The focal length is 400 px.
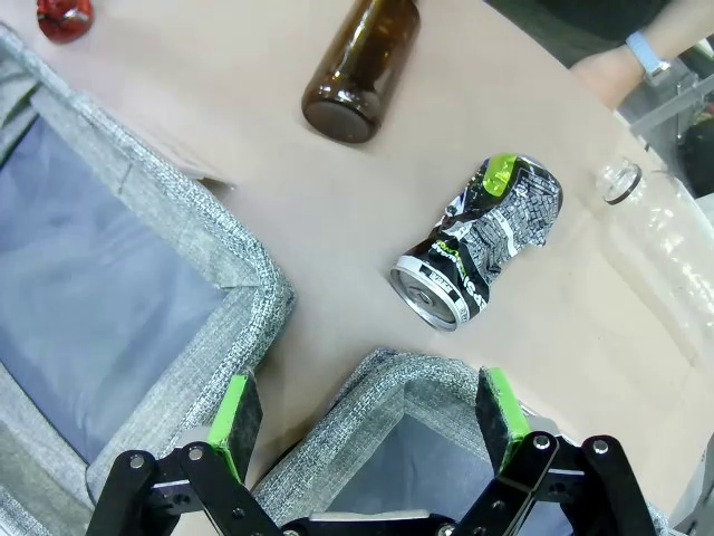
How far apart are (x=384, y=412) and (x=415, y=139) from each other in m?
0.194

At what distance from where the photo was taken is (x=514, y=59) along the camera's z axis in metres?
0.316

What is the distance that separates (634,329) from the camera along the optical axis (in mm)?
296

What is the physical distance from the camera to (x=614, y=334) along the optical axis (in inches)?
11.50

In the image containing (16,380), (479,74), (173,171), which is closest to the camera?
(173,171)

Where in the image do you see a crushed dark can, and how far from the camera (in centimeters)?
[480, 239], 24.0 centimeters

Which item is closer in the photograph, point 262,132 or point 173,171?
point 173,171

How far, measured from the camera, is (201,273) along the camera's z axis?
24.7cm

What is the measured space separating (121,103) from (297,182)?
162 mm

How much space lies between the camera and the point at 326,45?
0.292m

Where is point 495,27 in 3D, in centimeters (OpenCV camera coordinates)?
(13.1, -23.5, 32.0)

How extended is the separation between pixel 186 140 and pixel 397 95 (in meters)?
0.162

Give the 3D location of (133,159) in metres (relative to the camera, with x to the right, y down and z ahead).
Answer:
(-0.103, -0.053, 0.162)

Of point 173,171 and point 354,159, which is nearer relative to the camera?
point 173,171

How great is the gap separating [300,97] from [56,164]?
0.195 meters

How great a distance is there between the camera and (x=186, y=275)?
0.807 feet

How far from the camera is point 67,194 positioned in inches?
9.32

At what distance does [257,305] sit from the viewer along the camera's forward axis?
0.531 feet
